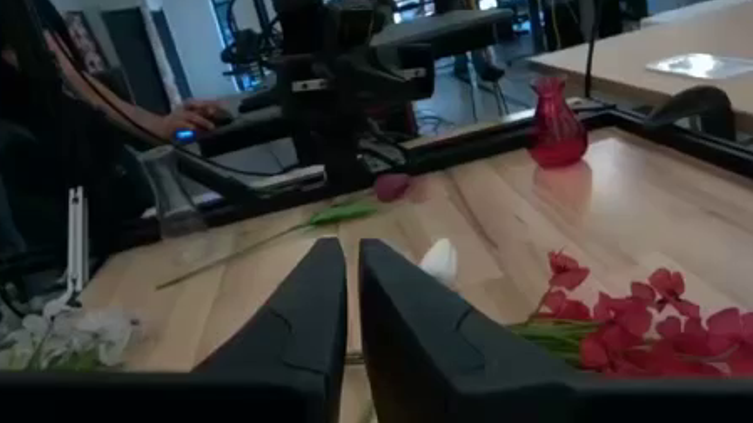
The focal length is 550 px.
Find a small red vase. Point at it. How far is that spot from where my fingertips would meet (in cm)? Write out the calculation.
Where the fingertips would meet: at (354, 261), depth ~ 10.9 cm
Small red vase: at (557, 128), depth ~ 64.2 cm
Ahead = object depth - fingertip depth = 64.2 - 10.9 = 53.3 cm
Right of the fingertips ~ 29.2 cm
Down from the fingertips ~ -6.5 cm
Distance = sqrt(ahead**2 + right**2 + down**2) = sqrt(53.3**2 + 29.2**2 + (-6.5)**2) = 61.1 cm
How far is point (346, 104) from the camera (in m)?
0.555
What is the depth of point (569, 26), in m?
4.647
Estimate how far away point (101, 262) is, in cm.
77.5
